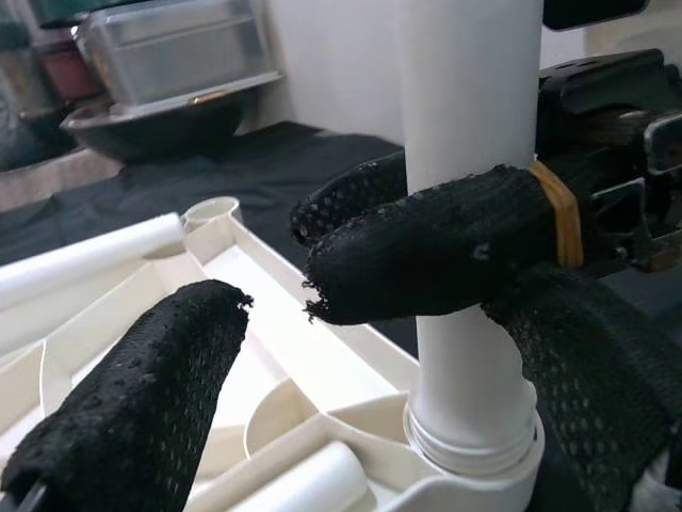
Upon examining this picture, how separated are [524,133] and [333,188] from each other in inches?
2.48

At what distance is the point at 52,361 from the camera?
0.281m

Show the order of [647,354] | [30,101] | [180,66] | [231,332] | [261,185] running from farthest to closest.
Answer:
[30,101], [180,66], [261,185], [231,332], [647,354]

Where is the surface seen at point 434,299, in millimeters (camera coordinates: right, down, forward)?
(20, 9, 96)

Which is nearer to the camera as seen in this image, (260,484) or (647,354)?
(647,354)

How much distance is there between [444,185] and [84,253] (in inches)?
13.69

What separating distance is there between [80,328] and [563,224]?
12.54 inches

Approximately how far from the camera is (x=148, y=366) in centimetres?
6.5

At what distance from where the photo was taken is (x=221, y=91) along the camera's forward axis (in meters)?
0.714

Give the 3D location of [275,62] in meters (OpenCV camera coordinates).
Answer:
(-0.116, -0.344, 0.774)

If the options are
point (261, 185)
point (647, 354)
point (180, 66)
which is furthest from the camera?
point (180, 66)

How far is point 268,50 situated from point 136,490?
0.807m

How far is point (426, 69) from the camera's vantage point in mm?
101

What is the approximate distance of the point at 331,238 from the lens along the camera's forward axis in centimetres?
9.7

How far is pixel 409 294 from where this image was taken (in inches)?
3.74

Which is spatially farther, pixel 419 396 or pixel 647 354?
pixel 419 396

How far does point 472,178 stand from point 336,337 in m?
0.189

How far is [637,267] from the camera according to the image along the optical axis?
0.103 metres

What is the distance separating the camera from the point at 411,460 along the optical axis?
0.161 metres

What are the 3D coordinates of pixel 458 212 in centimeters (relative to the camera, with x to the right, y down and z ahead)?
(2.4, -0.9, 9.0)

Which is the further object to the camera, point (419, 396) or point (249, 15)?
point (249, 15)

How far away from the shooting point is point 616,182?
0.096 m

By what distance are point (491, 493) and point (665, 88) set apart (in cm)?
13.0
